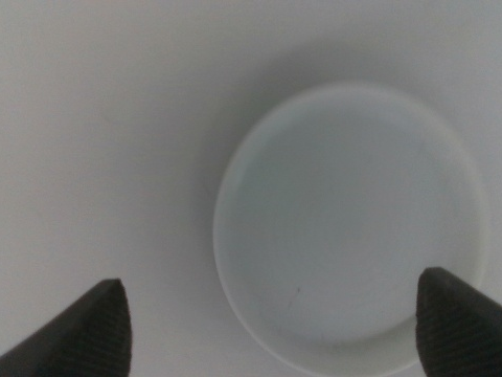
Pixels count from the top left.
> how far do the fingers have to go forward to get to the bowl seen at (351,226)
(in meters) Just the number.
0.199
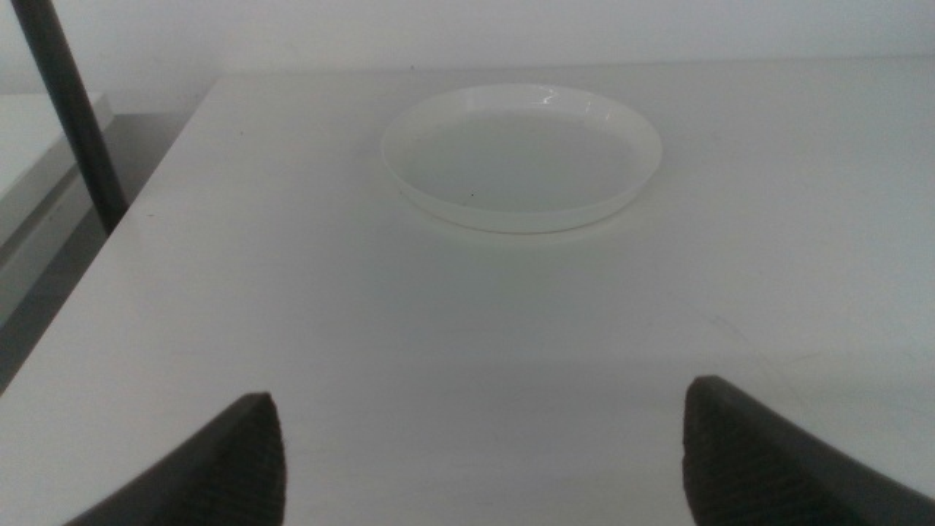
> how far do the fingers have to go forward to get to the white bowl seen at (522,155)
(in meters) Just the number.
0.359
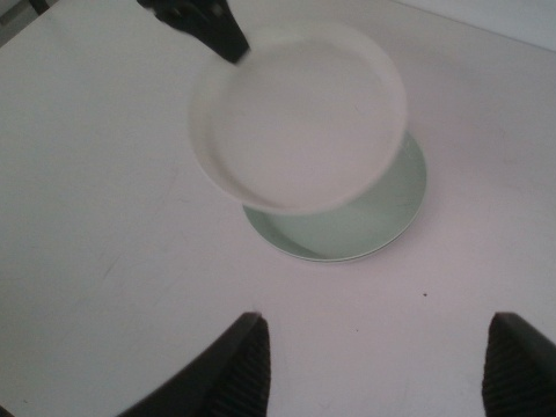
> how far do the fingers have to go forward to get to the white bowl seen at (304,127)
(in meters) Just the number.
0.345
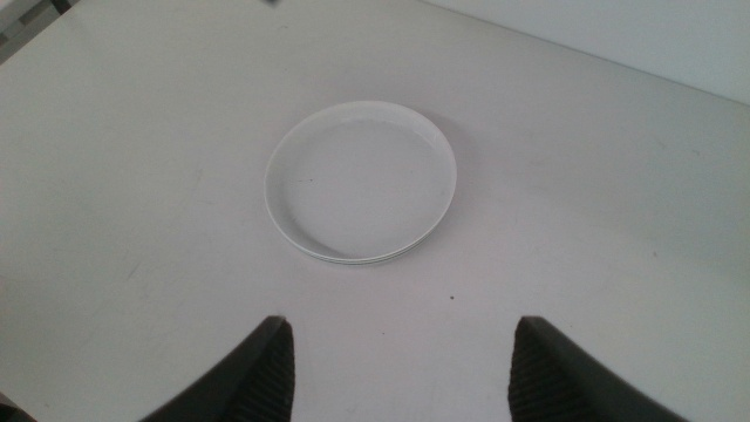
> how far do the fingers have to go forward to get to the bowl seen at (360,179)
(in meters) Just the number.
0.411
